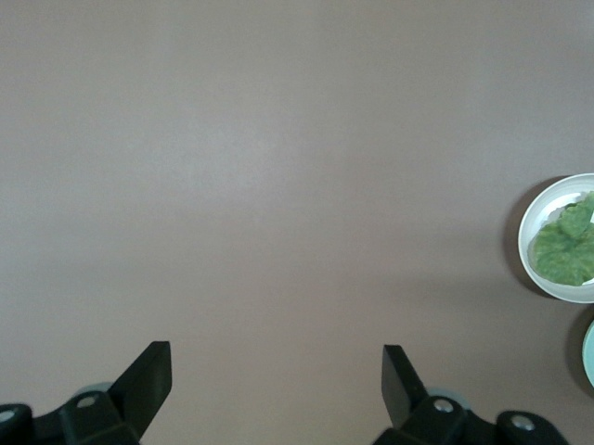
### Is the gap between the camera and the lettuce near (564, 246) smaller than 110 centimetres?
Yep.

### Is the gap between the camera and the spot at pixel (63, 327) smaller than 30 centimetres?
Nope.

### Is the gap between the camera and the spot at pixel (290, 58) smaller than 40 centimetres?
Nope.

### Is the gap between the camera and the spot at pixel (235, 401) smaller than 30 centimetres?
Nope.

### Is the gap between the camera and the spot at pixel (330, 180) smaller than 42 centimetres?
Nope.

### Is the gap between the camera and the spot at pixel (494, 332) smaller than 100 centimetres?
Yep.

